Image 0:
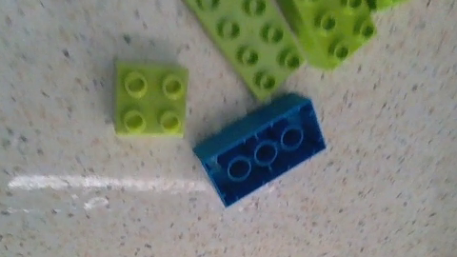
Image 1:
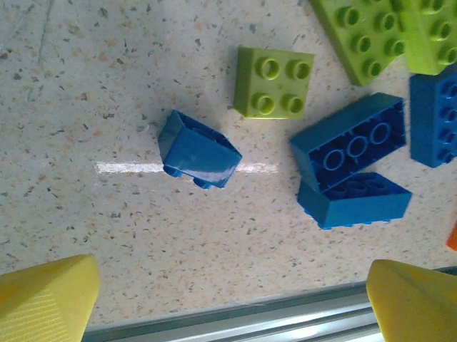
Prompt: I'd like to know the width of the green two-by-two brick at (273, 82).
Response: ~0.035 meters

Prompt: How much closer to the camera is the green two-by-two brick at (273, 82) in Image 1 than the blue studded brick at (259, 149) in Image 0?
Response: 0.069 meters

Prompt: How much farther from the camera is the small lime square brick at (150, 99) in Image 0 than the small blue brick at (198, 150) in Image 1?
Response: 0.045 meters

